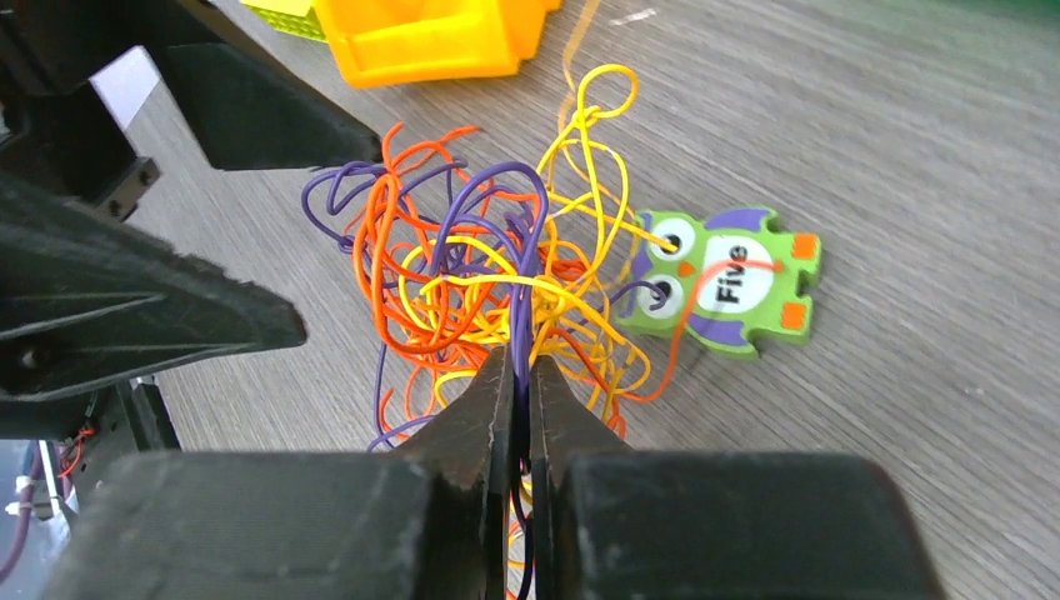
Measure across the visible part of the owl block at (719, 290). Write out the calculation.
Real size ≈ 5.2 cm
Opposite edges: (706, 345), (740, 209)
Size in pixels = √((740 - 706)² + (345 - 209)²) = 140 px
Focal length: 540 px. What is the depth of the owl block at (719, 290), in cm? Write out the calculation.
Depth = focal length · real size / size in pixels = 540 · 5.2 / 140 = 20.1 cm
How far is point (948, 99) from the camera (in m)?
0.193
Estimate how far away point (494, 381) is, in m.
0.115
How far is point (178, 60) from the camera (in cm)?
19.5
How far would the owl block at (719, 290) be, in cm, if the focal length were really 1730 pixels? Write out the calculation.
Depth = focal length · real size / size in pixels = 1730 · 5.2 / 140 = 64.3 cm
